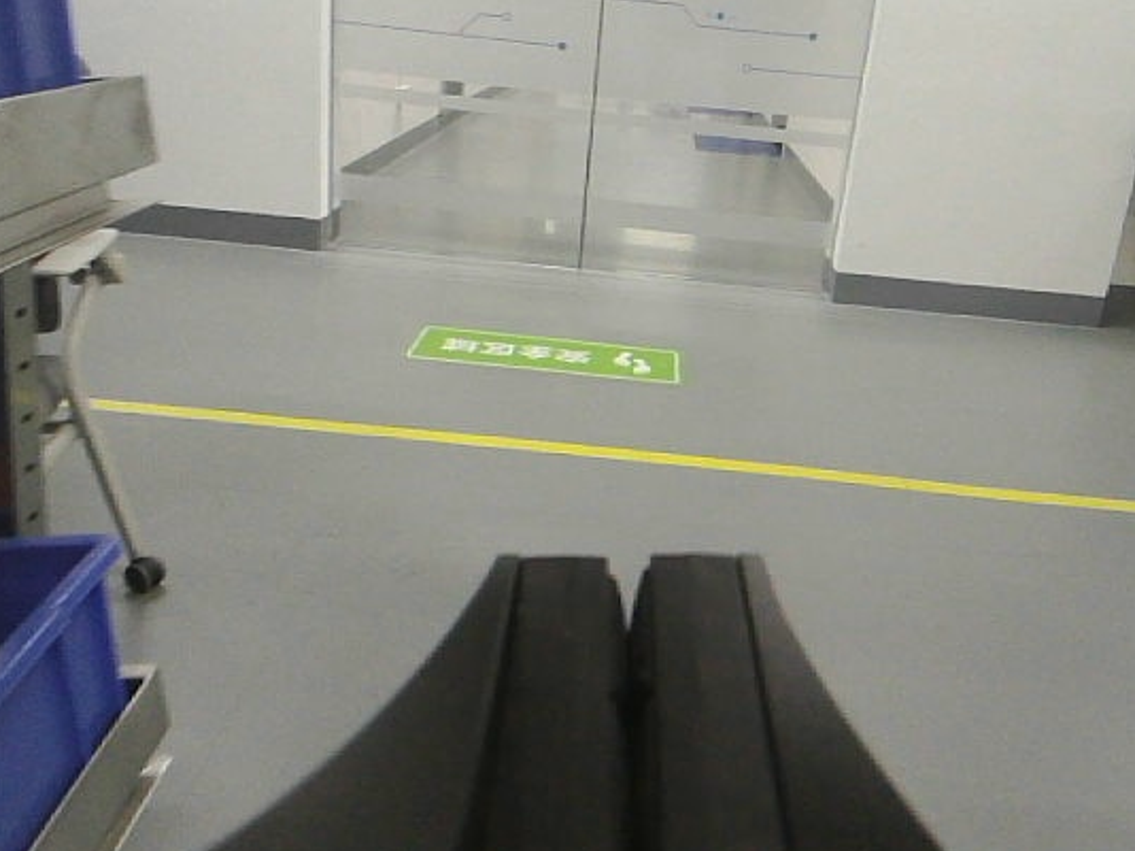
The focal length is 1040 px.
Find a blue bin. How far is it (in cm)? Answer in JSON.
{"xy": [30, 711], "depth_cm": 80.6}
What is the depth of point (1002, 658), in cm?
175.4
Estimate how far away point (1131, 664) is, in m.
1.766
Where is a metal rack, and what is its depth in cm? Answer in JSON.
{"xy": [52, 145], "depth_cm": 71.7}
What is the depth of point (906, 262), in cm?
368.8
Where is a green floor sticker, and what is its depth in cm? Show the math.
Pixel: (545, 356)
Endpoints: (414, 341), (680, 368)
Size in pixels = sqrt((680 - 414)**2 + (368 - 341)**2) = 267 px
Actual size ~ 76.0 cm
Distance = focal length * actual size / size in pixels = 1040 * 76.0 / 267 = 296.0 cm
